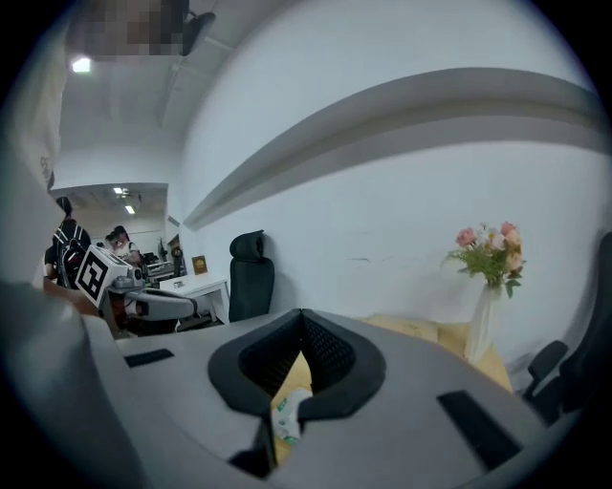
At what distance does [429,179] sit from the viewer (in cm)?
34.8

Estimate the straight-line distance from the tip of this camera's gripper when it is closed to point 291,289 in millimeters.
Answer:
703

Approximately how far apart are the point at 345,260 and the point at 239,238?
68.1cm

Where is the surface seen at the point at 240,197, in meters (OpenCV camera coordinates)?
(-0.460, -0.310, 0.956)

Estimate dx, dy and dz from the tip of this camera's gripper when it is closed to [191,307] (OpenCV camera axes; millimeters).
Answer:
(-165, 48, 68)

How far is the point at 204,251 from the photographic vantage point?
5.524ft

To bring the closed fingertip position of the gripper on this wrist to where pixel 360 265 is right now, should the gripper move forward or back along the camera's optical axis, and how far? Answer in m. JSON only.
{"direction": "forward", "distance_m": 0.424}

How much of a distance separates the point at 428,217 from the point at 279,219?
64.6 centimetres

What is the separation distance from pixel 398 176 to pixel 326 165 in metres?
0.278

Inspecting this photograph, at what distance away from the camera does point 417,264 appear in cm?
40.7

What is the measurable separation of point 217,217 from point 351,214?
1.252 meters

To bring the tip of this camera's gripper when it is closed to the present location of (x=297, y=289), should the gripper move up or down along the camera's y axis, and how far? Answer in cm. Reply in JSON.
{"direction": "down", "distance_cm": 20.8}

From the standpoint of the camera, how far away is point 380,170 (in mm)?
436

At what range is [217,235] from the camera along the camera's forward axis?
51.38 inches

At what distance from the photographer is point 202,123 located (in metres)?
1.069

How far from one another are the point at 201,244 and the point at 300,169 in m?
1.813

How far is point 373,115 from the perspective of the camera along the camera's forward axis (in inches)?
14.83

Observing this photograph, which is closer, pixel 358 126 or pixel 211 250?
pixel 358 126

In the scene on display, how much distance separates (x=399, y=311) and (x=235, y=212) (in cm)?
114.7

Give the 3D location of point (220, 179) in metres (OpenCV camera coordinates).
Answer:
(-0.533, -0.388, 0.794)

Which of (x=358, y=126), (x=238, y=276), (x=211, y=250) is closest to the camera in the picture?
(x=358, y=126)

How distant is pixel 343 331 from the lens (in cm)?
7.5

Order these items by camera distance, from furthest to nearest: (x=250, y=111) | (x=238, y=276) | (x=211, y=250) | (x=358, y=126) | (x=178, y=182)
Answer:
(x=178, y=182) → (x=211, y=250) → (x=238, y=276) → (x=250, y=111) → (x=358, y=126)

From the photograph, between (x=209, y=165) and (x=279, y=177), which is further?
(x=209, y=165)

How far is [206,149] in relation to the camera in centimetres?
96.5

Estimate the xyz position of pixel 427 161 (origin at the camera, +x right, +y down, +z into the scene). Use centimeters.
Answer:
(38.5, -24.8, 34.0)

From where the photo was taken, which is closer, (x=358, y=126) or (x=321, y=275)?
(x=358, y=126)
